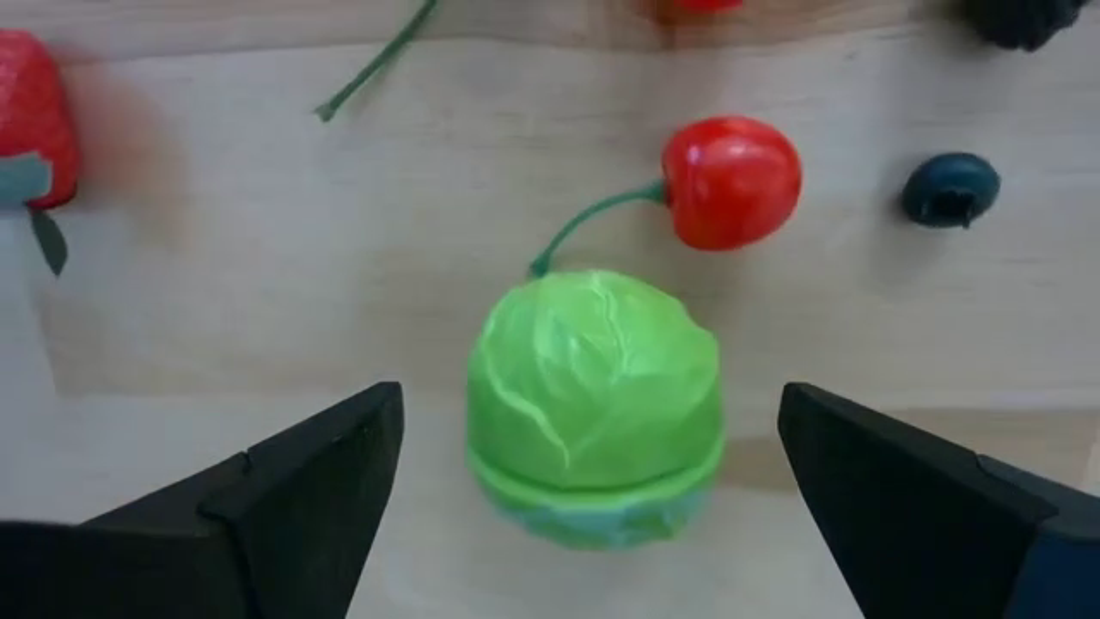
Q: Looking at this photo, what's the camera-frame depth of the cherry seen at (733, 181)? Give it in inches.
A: approx. 3.9 in
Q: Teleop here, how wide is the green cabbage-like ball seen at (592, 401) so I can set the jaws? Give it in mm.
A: approx. 45 mm
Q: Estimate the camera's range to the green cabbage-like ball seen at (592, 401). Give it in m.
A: approx. 0.090 m
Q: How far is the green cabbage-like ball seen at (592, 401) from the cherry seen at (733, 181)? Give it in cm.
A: approx. 4.6 cm
